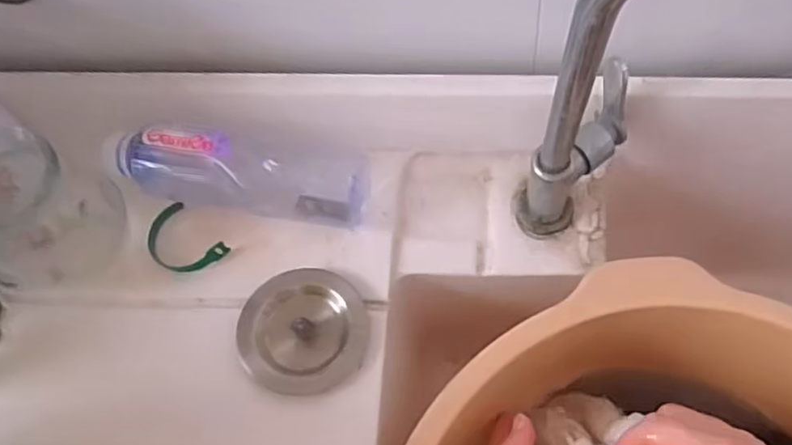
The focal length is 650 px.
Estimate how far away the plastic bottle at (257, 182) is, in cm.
46.2
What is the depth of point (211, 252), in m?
0.458
